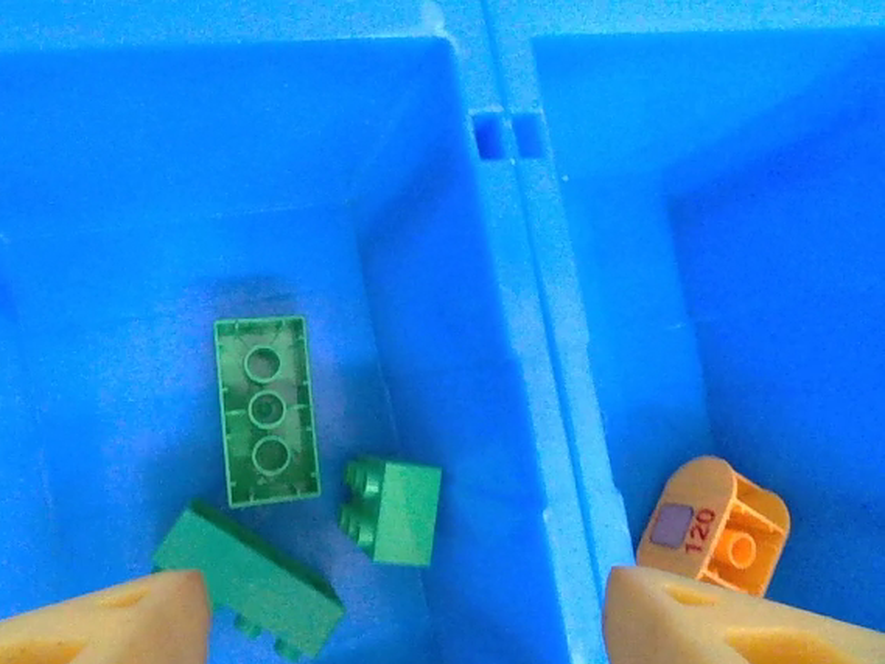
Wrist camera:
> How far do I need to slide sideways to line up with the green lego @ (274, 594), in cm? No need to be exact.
left: 4
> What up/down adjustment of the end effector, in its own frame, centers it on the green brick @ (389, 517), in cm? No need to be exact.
down: 6
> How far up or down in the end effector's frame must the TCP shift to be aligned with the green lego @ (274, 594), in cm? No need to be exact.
down: 8
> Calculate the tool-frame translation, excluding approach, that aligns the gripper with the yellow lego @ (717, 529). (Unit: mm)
right: 122, down: 84
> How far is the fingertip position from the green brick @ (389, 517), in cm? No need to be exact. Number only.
11
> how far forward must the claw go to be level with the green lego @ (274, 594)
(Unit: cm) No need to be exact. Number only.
8
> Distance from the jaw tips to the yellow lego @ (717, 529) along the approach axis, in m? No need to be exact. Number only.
0.12
